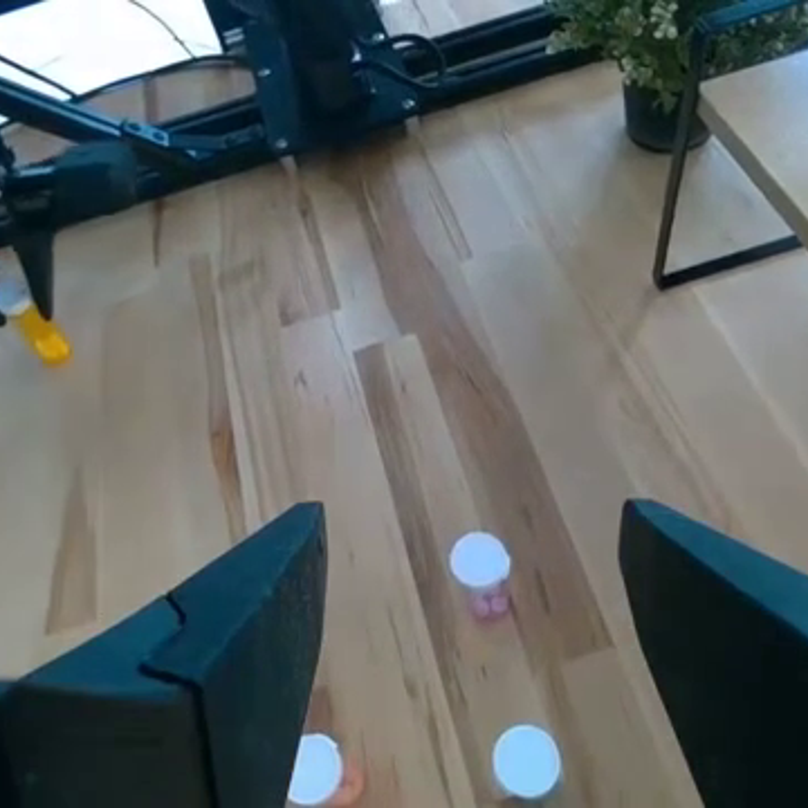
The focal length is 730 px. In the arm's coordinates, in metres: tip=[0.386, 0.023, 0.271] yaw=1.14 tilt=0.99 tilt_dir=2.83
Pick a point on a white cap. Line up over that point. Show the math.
White cap: at (524, 753)
Spot straight below the gripper: (544, 770)
Error right in the image ≈ -0.007 m
Error up in the image ≈ 0.007 m
Image right, in the arm's axes = (cos(yaw), sin(yaw)) = (cos(1.14), sin(1.14)) = (0.418, 0.909)
Image up, in the arm's axes = (-sin(yaw), cos(yaw)) = (-0.909, 0.418)
Move = error right · image right + error up · image up = -0.007 · (0.418, 0.909) + 0.007 · (-0.909, 0.418) = (-0.009, -0.003) m
New position = tip + move = (0.386, 0.023) + (-0.009, -0.003) = (0.377, 0.020) m
Distance to move = √((-0.009)² + (-0.003)²) = 0.009 m
Lined up before the move (within 0.02 m)? 0.009 < 0.02, so yes
